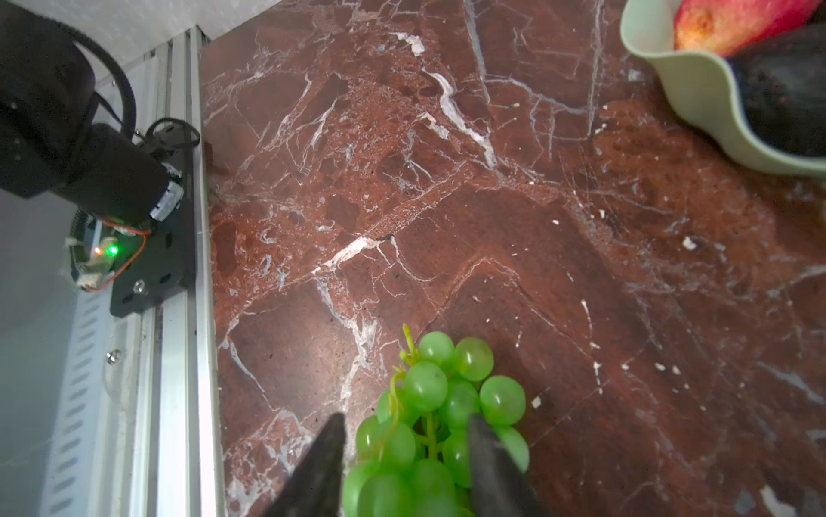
Does the hand have to go higher or lower in its camera image to point at the fruit bowl at pixel (695,74)?
up
How far do the fingertips need to slide left or right to match up with the fruit bowl at pixel (695,74)? Round it.
right by 13 cm
